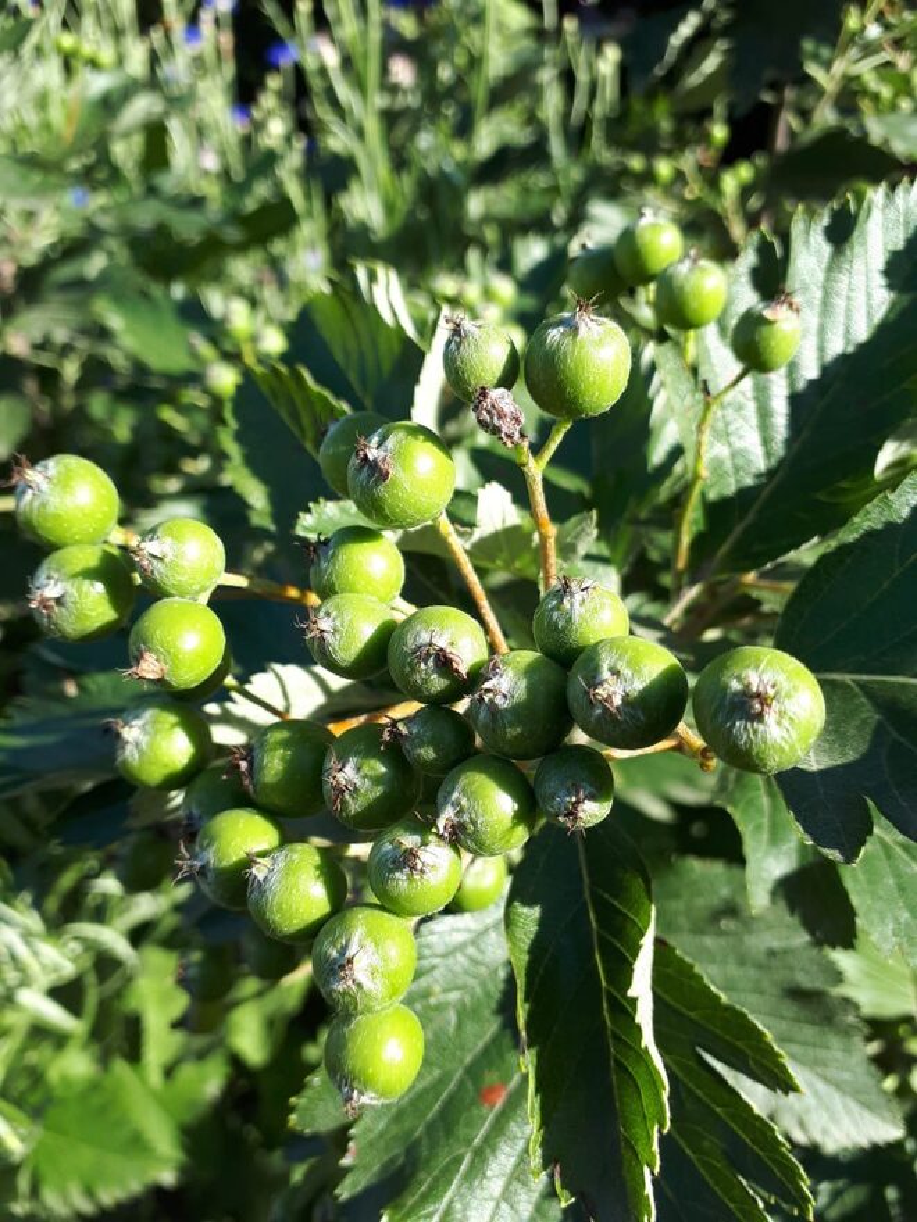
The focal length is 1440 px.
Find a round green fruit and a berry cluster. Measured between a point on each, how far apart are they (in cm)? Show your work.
Round green fruit: at (759, 708), depth ≈ 11.5 cm
Berry cluster: at (431, 654), depth ≈ 12.4 cm
Offset across the image ≈ 2.7 cm
Depth offset = 12.4 - 11.5 = 0.9 cm
Distance = sqrt(offset across the image^2 + depth offset^2) = sqrt(2.7^2 + 0.9^2) = 2.8 cm
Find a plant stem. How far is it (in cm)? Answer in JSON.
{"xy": [698, 478], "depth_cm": 15.9}
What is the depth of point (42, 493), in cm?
14.1
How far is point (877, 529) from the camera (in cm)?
14.0
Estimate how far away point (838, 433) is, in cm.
16.3
